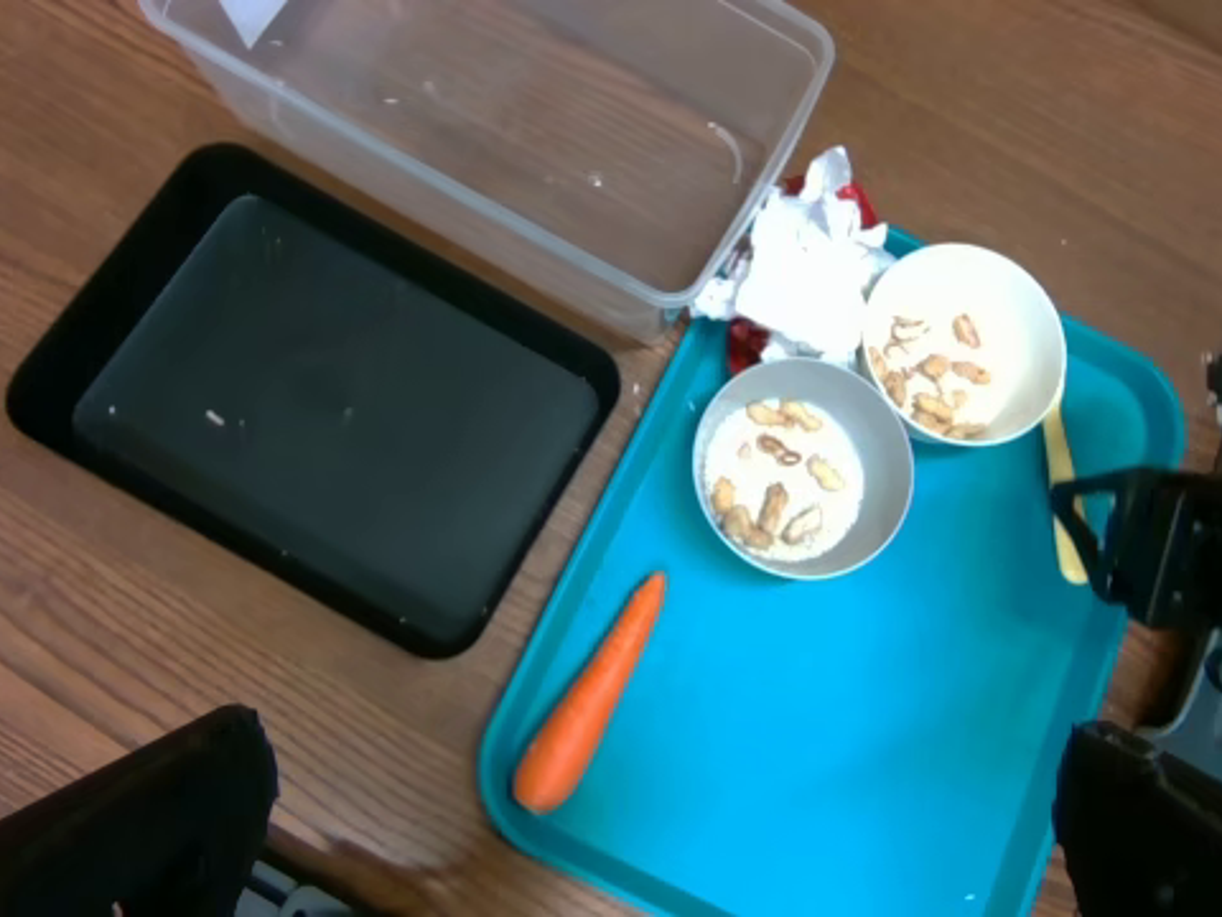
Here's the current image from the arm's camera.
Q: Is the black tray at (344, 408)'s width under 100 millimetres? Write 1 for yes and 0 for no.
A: 0
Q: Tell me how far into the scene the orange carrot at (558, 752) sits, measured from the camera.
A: The orange carrot at (558, 752) sits about 417 millimetres away.
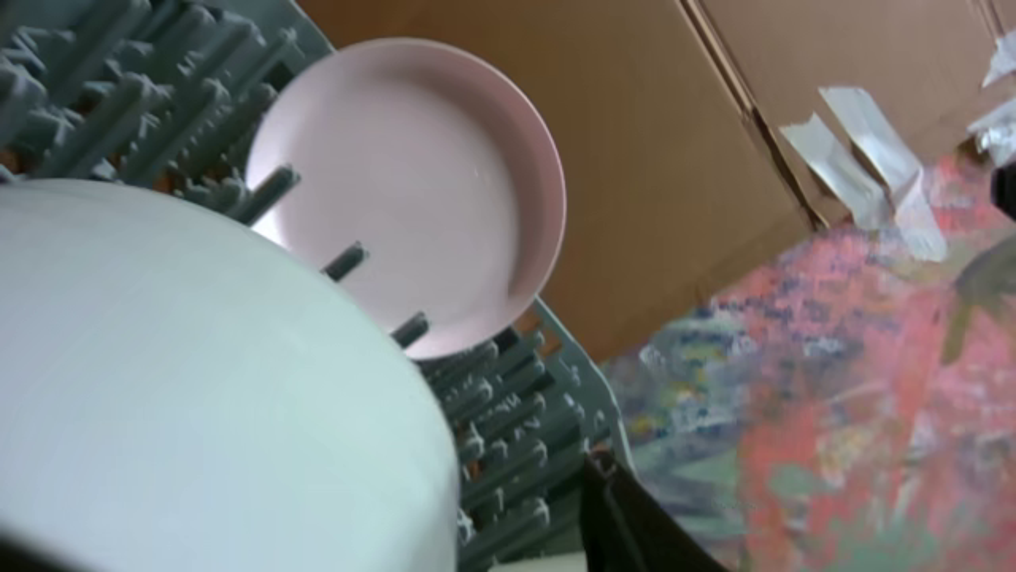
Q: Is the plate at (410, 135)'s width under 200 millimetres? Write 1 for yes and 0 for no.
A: 1
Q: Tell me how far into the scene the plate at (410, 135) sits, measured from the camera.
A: The plate at (410, 135) sits about 292 millimetres away.
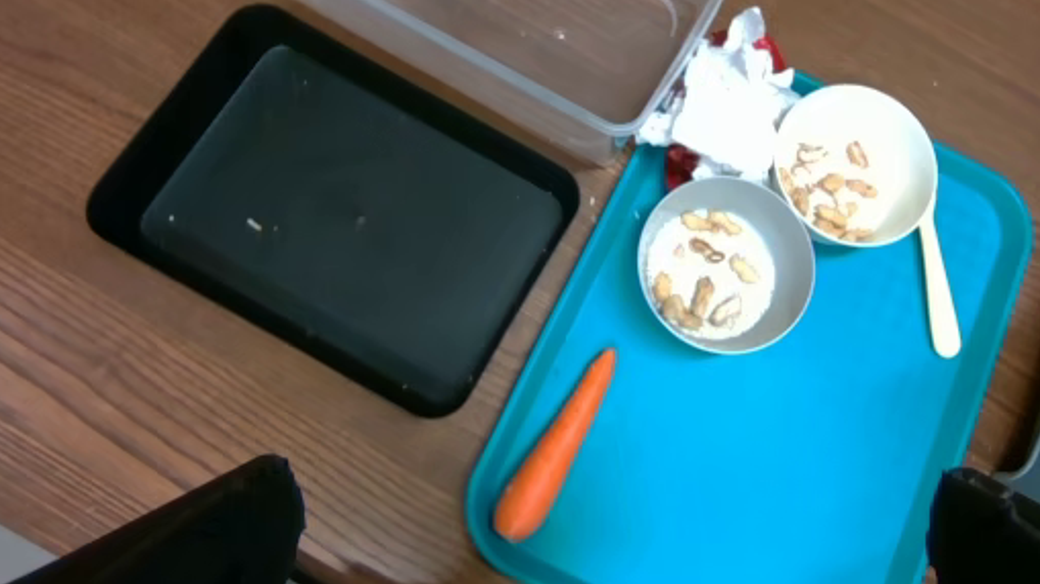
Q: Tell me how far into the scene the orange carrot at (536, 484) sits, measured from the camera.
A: The orange carrot at (536, 484) sits about 419 millimetres away.
